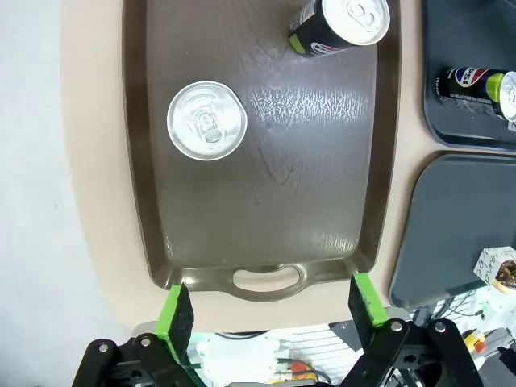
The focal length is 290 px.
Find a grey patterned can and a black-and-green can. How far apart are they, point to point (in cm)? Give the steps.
Grey patterned can: at (207, 120), depth ≈ 18.1 cm
Black-and-green can: at (343, 24), depth ≈ 16.4 cm
Offset in the image plane ≈ 11.0 cm
Depth offset = 18.1 - 16.4 = 1.7 cm
Distance = √(offset in the image plane² + depth offset²) = √(11.0² + 1.7²) = 11.1 cm
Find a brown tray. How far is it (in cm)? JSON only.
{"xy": [266, 202], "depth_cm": 33.5}
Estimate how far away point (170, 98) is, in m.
0.281
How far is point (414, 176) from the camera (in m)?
0.347
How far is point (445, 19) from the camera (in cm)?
26.7
